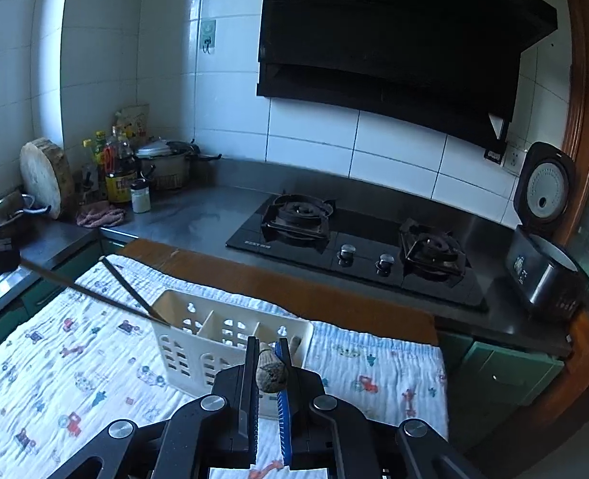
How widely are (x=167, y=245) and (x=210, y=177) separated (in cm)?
52.8

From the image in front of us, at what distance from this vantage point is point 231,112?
1084 mm

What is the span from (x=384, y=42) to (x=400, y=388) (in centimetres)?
94.4

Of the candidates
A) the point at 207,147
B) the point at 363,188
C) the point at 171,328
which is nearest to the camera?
the point at 171,328

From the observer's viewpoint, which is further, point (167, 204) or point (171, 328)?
point (167, 204)

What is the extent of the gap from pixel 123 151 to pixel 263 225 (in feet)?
1.854

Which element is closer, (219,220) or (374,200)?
(219,220)

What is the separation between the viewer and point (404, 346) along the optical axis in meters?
0.503

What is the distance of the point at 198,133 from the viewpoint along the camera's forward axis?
1151 millimetres

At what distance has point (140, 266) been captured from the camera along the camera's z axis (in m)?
0.618

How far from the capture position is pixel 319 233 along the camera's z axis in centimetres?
86.4

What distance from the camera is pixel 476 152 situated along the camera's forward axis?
0.910 m

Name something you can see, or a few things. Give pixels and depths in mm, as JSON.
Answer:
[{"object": "black range hood", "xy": [397, 38], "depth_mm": 742}, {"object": "black two-burner gas hob", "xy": [360, 253], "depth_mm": 829}]

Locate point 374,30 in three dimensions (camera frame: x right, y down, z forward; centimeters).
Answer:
(27.3, -67.3, 74.9)

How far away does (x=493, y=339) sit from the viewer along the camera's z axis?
0.610m

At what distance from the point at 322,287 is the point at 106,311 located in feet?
1.511

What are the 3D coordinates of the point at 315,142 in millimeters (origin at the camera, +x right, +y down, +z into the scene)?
(85, -366, 1065)

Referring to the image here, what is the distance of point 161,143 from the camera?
101.6cm
